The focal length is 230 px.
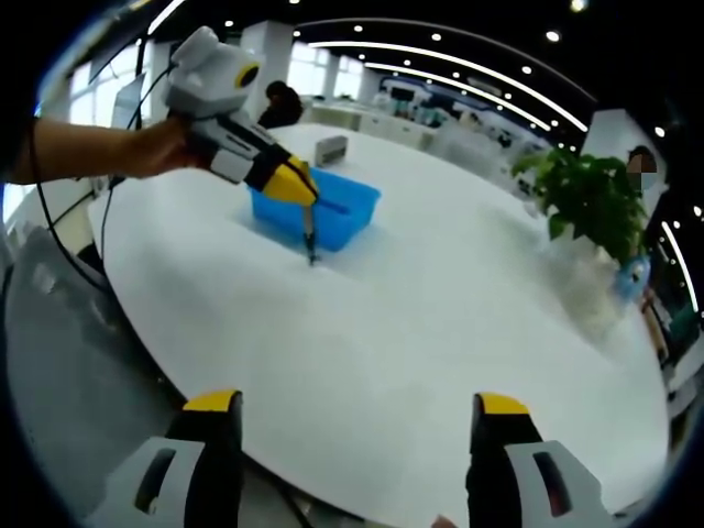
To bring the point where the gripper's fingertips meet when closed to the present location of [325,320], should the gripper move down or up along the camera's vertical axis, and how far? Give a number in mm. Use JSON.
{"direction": "up", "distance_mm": 22}

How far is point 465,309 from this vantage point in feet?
0.873

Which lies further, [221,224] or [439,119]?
[439,119]

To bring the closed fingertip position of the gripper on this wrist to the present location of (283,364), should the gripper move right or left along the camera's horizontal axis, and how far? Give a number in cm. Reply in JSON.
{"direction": "left", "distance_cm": 6.4}

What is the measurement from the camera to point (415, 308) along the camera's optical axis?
0.253m

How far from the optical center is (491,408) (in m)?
0.074

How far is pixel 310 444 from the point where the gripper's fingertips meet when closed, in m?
0.071

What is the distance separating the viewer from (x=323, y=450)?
13.5 cm

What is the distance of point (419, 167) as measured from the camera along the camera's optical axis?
0.686 meters

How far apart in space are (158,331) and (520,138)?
5.586 meters

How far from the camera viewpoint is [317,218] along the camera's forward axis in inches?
10.76

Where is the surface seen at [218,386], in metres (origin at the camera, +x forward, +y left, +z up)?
(0.151, 0.111, -0.088)

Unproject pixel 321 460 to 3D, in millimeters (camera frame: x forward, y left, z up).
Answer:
(129, 24, -131)

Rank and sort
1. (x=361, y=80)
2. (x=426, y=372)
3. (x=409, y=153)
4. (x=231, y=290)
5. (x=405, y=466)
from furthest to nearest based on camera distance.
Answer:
(x=361, y=80), (x=409, y=153), (x=231, y=290), (x=426, y=372), (x=405, y=466)

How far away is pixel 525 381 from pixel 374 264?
0.793 feet

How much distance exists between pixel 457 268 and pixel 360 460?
0.924ft

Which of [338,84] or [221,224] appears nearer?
[221,224]

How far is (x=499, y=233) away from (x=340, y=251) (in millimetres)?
395

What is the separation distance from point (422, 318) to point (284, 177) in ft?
0.645

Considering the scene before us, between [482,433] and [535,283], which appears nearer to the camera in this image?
[482,433]

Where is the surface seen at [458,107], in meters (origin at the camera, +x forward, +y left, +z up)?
(3.594, -2.198, 3.666)

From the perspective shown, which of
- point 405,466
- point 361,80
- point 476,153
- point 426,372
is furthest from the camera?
point 361,80

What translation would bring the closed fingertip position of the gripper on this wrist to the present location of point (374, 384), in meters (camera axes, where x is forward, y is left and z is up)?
(0.057, -0.012, -0.028)

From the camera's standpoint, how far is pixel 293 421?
0.147 m

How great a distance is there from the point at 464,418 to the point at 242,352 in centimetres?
20.7

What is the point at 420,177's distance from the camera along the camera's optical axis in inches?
23.95

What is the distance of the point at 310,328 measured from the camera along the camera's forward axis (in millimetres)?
211
